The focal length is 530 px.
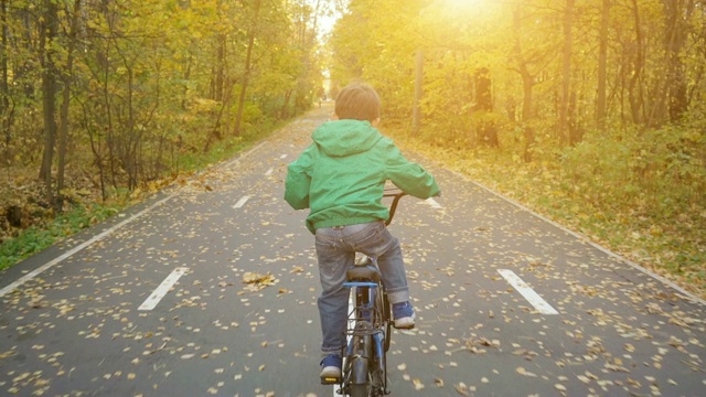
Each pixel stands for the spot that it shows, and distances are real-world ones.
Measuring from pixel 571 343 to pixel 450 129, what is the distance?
21.6 meters

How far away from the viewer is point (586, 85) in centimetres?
2317

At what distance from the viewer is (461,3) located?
18641 mm

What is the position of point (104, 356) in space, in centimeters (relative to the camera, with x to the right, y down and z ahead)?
(-212, 135, 452)

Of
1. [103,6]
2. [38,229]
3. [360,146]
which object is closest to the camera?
[360,146]

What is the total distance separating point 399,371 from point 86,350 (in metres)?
2.74

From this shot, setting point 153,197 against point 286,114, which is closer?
point 153,197

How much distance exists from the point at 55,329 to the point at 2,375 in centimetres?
93

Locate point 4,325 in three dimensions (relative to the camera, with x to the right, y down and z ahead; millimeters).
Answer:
(-3419, 1252, 5215)

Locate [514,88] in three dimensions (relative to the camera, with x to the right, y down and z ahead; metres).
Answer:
(7.95, -5.40, 26.12)

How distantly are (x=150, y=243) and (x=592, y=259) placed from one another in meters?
6.73

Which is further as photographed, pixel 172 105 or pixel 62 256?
pixel 172 105

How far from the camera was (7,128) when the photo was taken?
54.0ft

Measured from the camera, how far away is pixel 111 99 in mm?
13586

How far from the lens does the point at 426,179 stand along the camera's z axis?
3.44 meters

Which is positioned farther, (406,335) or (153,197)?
(153,197)

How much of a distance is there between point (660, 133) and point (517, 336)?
10.4 meters

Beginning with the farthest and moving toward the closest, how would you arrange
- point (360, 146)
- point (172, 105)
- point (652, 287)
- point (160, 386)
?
point (172, 105) → point (652, 287) → point (160, 386) → point (360, 146)

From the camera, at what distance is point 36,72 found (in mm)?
11812

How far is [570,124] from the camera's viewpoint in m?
19.8

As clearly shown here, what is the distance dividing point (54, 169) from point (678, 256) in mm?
18506

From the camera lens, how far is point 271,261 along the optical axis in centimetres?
737

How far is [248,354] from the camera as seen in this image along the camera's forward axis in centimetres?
456
